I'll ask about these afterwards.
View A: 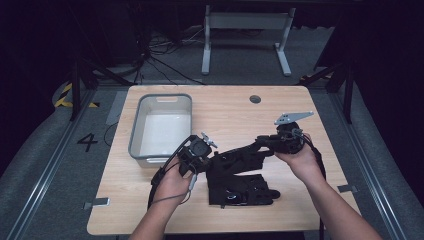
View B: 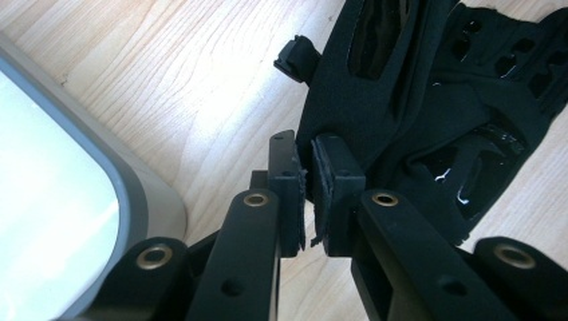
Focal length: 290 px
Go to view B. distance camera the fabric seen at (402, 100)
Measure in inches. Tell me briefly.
4.1 in.
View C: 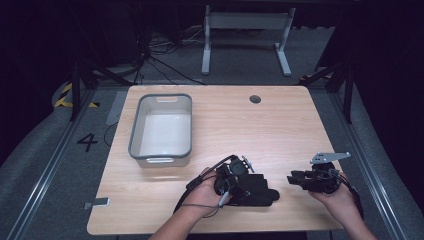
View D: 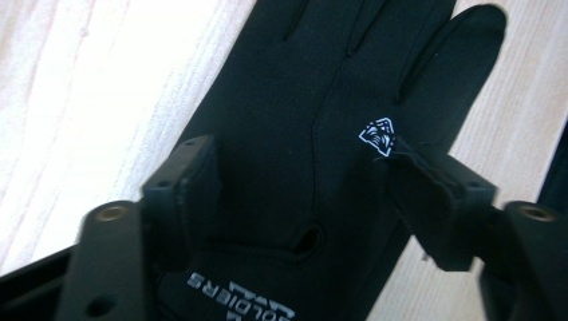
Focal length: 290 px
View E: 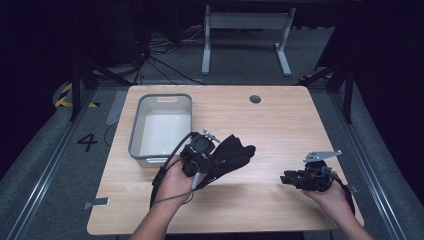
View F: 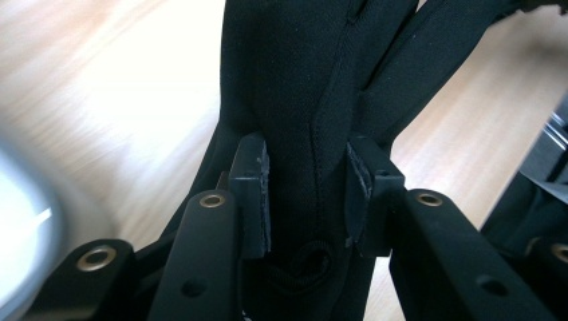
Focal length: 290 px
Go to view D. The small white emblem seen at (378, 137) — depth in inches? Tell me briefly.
The small white emblem seen at (378, 137) sits about 4.3 in away.
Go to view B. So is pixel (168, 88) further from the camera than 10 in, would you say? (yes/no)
No.
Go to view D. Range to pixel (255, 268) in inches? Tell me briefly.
3.9 in from the camera.
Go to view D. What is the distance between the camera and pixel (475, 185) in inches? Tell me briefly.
About 2.7 in from the camera.
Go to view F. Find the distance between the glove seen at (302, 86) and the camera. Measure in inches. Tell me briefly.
Its depth is about 3.5 in.
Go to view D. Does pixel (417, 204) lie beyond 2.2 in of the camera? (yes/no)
Yes.
